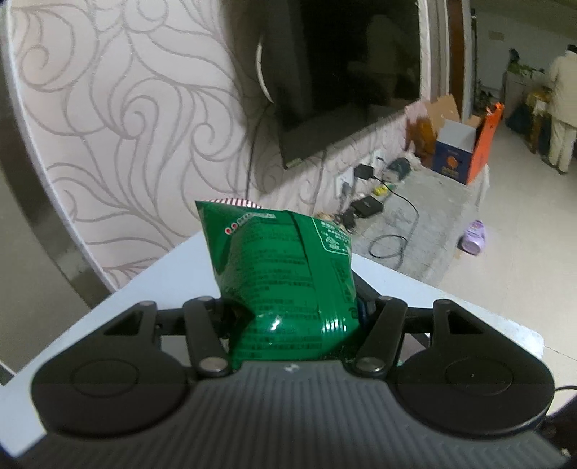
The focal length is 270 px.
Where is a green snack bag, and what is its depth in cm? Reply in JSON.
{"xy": [285, 267], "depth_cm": 9.2}
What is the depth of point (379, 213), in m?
0.99
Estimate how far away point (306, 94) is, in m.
0.55
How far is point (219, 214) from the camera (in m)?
0.12
